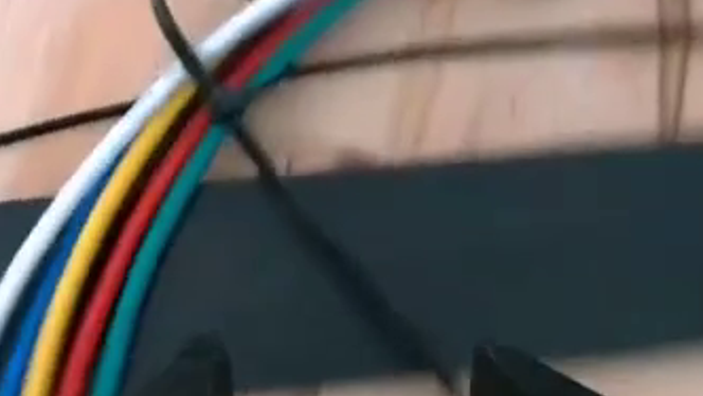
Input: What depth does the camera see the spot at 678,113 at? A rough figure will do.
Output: 182 millimeters.
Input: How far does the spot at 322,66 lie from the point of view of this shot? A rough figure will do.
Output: 185 millimeters.
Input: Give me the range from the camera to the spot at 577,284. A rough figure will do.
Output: 163 millimeters.
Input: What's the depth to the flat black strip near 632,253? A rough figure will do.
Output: 166 millimeters.
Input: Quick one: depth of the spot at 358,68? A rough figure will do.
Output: 185 millimeters.
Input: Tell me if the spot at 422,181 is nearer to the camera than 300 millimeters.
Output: Yep.
